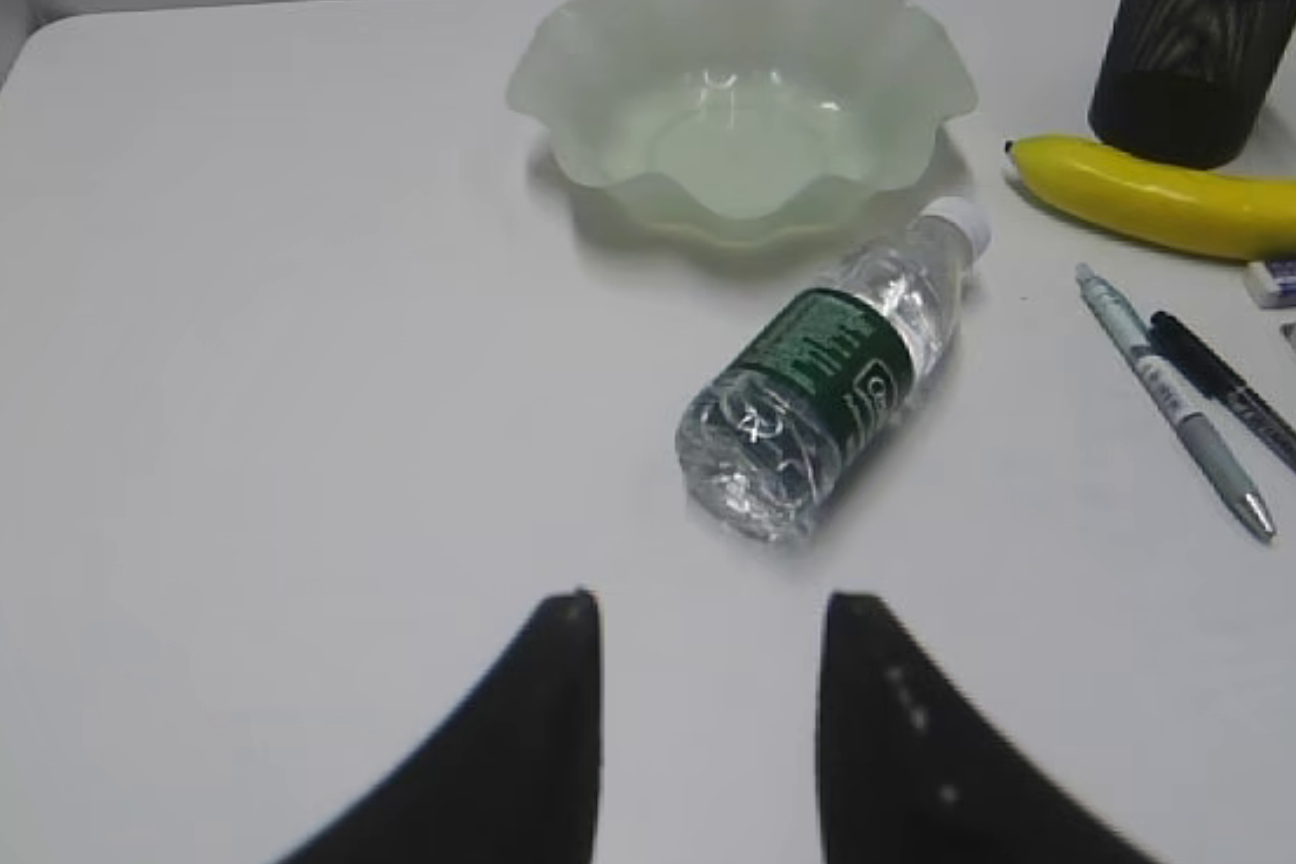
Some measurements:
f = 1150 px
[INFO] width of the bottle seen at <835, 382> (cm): 6.3
